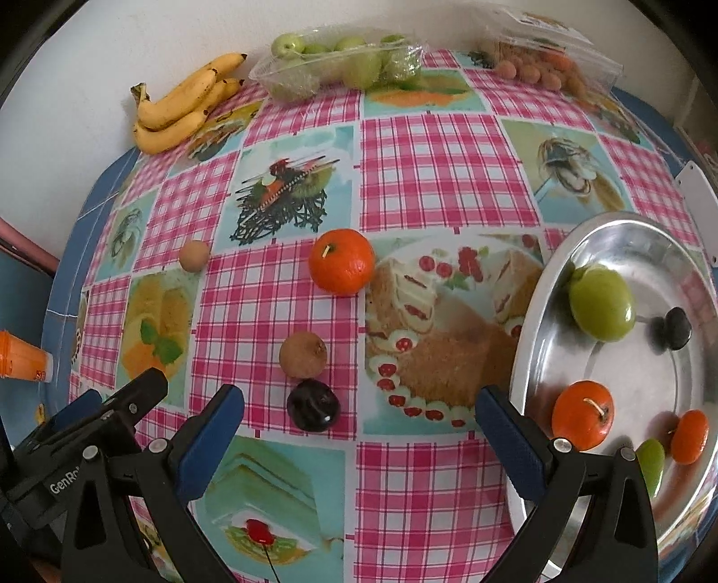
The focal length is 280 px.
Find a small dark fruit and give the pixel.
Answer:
(672, 328)

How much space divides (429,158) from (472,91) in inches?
5.08

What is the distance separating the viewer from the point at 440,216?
16.7 cm

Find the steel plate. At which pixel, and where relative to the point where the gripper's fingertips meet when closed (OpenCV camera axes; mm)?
[537,315], offset (81, -33, -22)

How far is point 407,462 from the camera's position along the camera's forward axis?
5.13 inches

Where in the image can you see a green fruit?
[602, 303]

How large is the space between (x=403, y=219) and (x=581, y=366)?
148 mm

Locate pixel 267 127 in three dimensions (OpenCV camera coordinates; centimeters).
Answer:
(-9.7, -19.4, 23.8)

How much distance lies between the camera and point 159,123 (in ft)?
0.84

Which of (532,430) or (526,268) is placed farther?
(526,268)

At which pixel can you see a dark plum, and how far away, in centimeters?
(312,405), 12.8 centimeters

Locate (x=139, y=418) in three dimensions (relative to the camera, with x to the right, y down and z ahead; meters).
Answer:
(-0.115, 0.058, 0.102)

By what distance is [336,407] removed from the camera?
0.13 metres

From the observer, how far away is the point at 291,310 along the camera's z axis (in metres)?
0.17

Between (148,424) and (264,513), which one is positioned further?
(148,424)

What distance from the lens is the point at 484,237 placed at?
157 mm

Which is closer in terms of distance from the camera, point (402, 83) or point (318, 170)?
point (318, 170)

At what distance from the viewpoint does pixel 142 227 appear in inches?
9.68

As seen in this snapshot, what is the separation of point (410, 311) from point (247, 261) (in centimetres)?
12.2

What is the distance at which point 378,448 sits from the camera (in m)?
0.14

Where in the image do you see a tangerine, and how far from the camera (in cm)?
(342, 261), 14.0 cm

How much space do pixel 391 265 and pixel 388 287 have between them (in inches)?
0.55

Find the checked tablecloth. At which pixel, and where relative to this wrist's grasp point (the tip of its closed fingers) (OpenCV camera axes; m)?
[403,180], offset (0.032, -0.129, 0.053)
